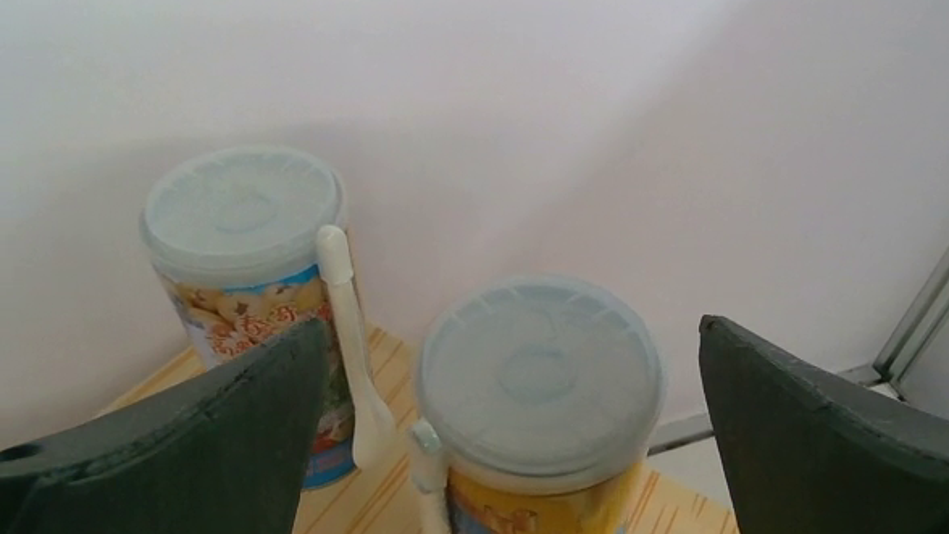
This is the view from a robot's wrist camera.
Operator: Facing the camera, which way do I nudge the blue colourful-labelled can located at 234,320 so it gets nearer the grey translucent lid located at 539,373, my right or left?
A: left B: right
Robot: A
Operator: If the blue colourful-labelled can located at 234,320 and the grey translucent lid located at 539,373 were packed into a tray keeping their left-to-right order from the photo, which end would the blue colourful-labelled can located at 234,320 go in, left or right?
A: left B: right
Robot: A
